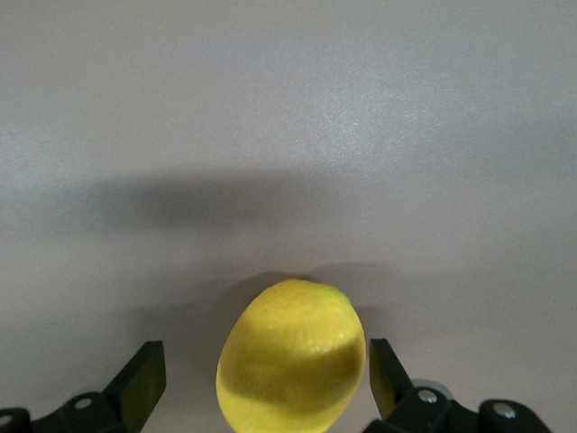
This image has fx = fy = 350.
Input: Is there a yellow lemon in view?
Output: yep
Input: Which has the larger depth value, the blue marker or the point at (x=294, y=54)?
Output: This image doesn't seem to have a blue marker in it.
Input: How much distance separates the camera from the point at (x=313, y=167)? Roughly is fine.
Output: ~179 mm
